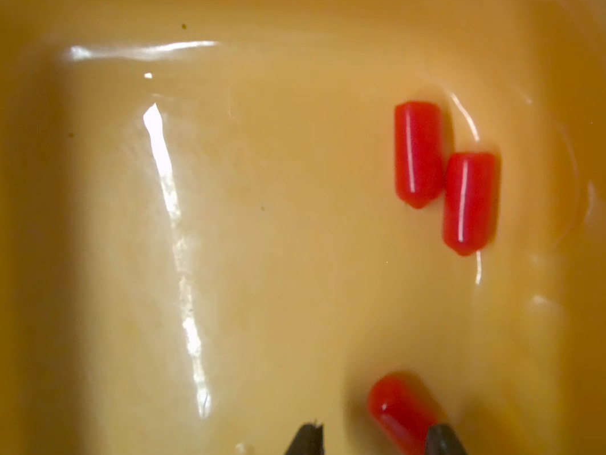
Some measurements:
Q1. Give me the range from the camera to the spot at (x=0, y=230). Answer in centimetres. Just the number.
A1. 11.6

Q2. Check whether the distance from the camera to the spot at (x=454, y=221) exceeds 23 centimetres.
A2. No

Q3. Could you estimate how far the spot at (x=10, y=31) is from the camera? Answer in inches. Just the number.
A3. 4.0

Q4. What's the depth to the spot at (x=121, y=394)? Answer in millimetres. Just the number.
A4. 123

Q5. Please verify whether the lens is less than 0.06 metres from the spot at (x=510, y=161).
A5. No

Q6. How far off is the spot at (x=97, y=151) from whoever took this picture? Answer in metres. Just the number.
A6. 0.114

